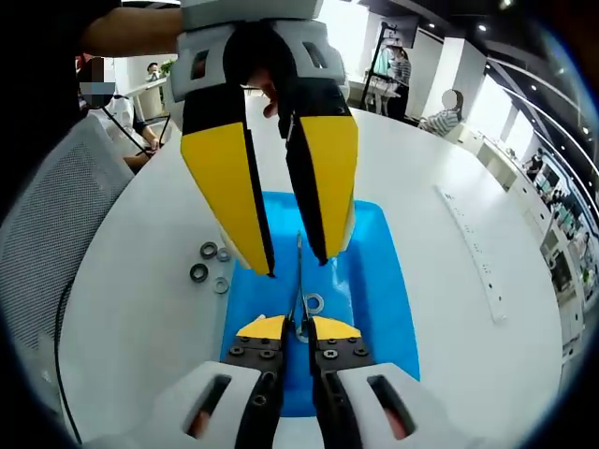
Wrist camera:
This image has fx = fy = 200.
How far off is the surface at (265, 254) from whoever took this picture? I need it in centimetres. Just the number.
6.8
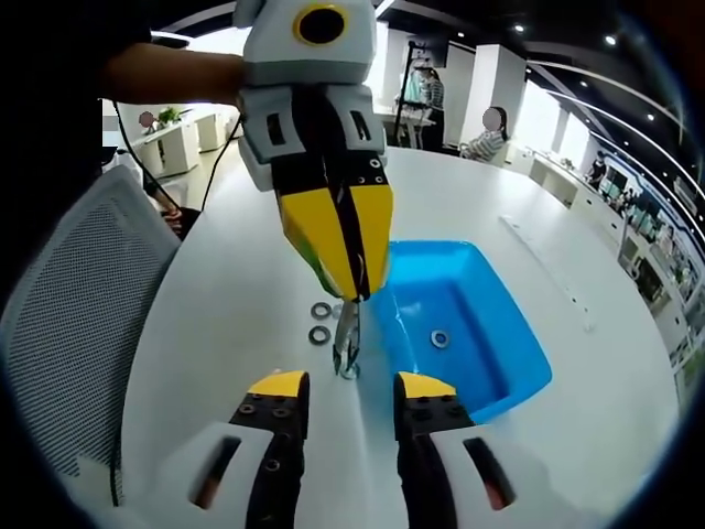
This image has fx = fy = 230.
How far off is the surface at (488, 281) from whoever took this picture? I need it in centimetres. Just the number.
20.5
